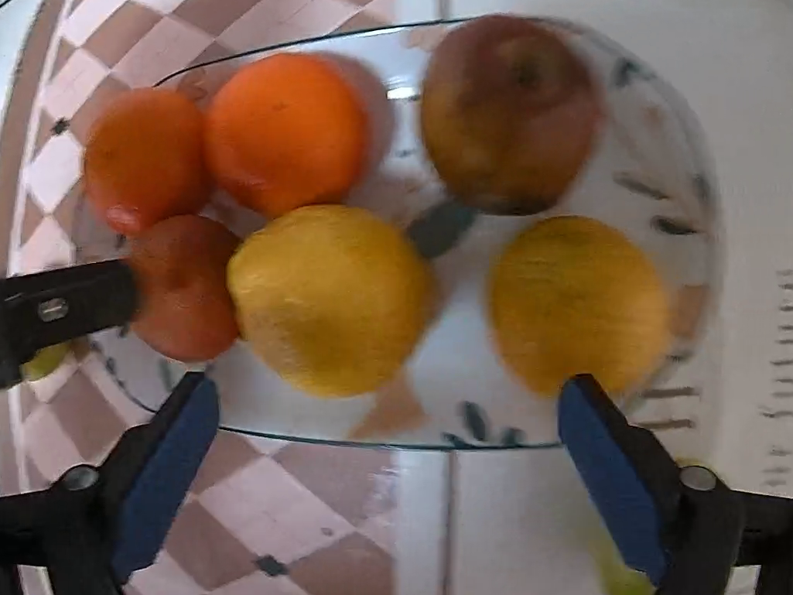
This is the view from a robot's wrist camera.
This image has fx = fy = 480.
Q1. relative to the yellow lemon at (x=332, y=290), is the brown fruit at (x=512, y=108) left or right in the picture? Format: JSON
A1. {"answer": "right"}

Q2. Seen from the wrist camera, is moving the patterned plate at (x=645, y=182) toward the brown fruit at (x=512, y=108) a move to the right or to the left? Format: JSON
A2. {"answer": "left"}

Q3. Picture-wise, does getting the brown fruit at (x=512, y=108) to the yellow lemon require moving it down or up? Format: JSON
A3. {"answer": "down"}

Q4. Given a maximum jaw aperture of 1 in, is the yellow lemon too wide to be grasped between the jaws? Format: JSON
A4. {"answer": true}

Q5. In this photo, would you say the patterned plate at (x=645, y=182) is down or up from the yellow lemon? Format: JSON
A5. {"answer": "up"}

